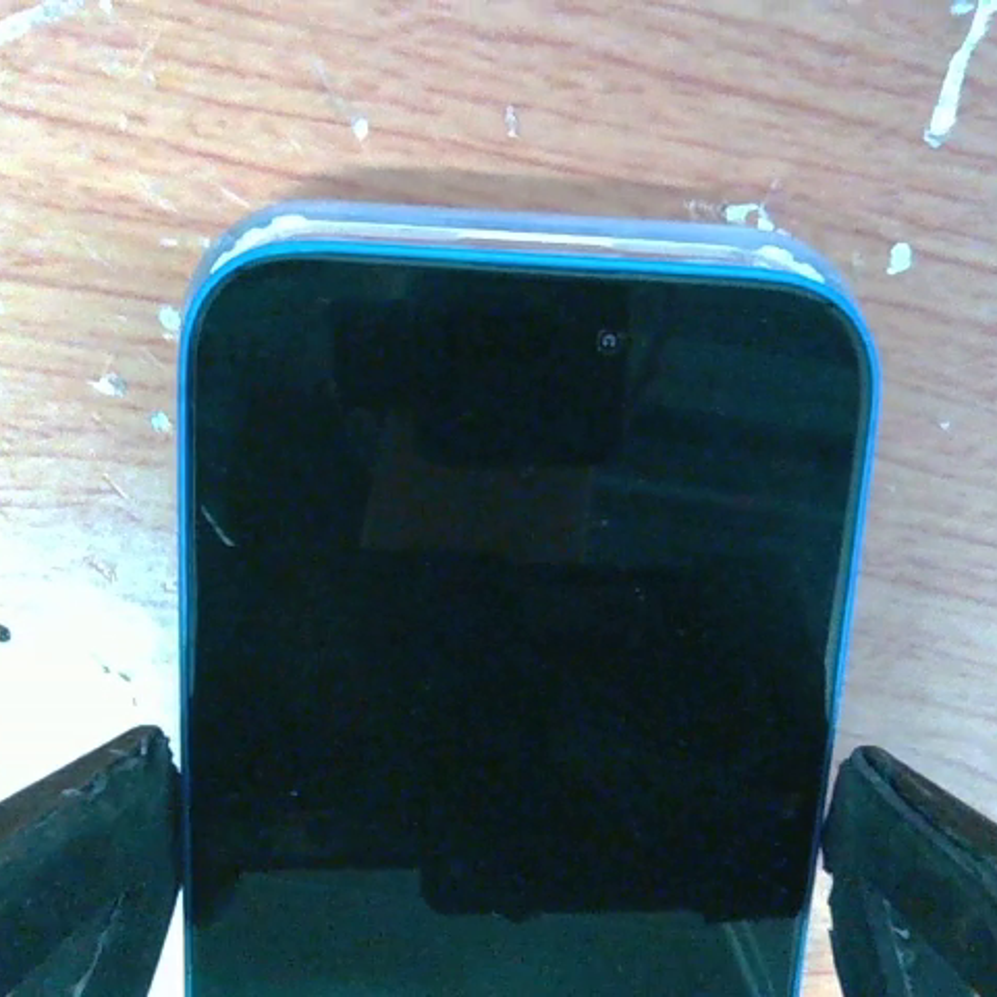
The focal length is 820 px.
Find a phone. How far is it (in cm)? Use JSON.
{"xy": [522, 624], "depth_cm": 8.9}
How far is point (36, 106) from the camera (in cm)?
9.3
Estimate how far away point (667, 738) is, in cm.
9.1
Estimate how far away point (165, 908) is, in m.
0.093
